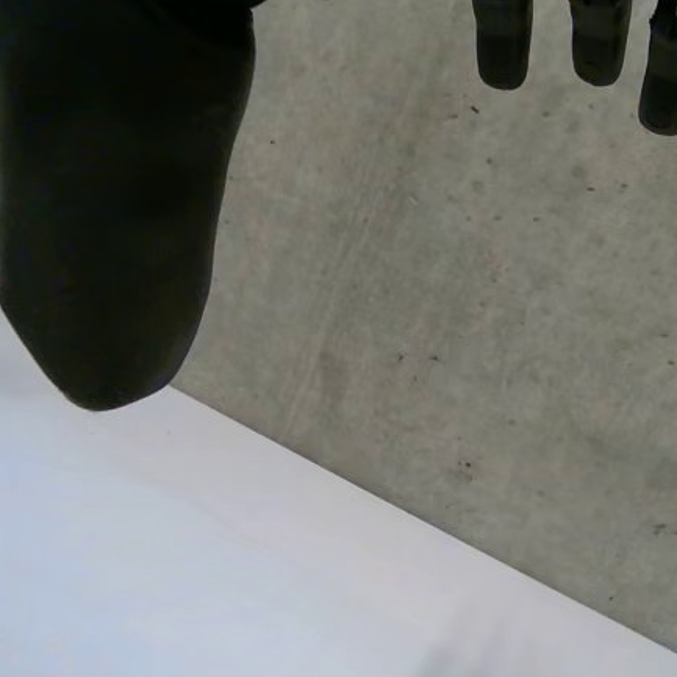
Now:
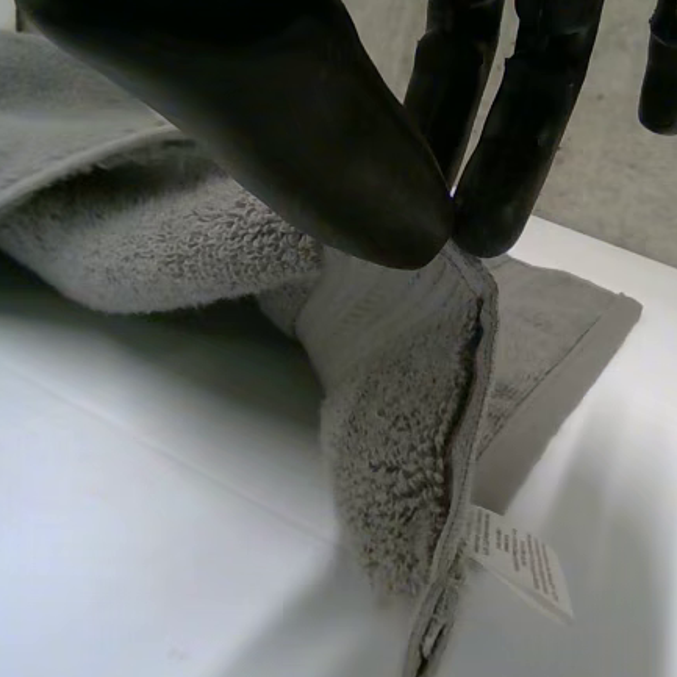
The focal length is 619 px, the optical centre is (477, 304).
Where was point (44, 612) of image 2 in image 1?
out of view
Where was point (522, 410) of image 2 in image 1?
out of view
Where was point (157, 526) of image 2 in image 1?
out of view
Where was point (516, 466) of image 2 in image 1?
out of view
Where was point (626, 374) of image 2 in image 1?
out of view
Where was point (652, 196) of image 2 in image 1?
[560, 526]
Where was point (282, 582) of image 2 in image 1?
out of view
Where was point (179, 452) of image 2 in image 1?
out of view
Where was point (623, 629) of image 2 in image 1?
out of view
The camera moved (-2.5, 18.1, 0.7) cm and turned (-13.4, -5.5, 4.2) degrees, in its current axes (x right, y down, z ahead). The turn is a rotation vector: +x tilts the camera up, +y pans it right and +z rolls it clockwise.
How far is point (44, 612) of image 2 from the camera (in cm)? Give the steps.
Match in image 1: out of view, so can't triangulate
Depth ≈ 15.7 cm
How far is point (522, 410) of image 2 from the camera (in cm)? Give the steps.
Match in image 1: out of view, so can't triangulate
Depth ≈ 28.4 cm
